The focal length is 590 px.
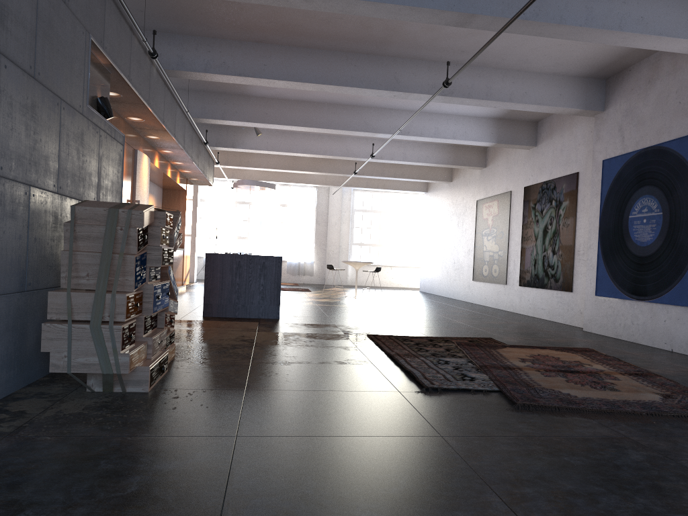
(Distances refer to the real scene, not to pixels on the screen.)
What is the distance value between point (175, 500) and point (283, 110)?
995 centimetres

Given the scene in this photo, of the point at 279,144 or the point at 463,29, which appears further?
the point at 279,144

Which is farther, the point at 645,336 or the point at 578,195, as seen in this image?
the point at 578,195

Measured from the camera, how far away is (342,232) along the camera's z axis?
23.0 metres

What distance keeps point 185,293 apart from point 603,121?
9520 millimetres

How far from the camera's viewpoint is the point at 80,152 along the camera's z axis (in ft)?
15.9

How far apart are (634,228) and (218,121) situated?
7584 mm

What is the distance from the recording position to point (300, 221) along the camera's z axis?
898 inches

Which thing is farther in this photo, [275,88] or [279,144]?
[279,144]

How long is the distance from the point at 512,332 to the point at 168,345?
5.39m

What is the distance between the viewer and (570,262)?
10.6m

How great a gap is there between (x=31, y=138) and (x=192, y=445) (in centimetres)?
238

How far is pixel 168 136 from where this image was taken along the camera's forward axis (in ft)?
29.8

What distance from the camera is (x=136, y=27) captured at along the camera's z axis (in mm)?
6149

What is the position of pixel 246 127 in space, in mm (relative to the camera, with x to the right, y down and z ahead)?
(-2882, -3379, 13992)

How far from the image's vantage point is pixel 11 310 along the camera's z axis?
3.70 m

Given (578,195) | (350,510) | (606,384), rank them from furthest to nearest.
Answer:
(578,195), (606,384), (350,510)

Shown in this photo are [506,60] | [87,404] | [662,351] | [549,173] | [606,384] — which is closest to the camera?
[87,404]

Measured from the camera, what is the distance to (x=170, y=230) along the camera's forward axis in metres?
4.87

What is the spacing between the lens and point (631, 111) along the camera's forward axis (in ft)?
28.2

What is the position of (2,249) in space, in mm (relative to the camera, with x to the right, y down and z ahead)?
(-2179, -127, 3532)

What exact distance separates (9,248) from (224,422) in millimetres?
1719

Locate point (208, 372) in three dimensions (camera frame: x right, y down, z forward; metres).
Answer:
(-1.27, 0.81, 4.72)
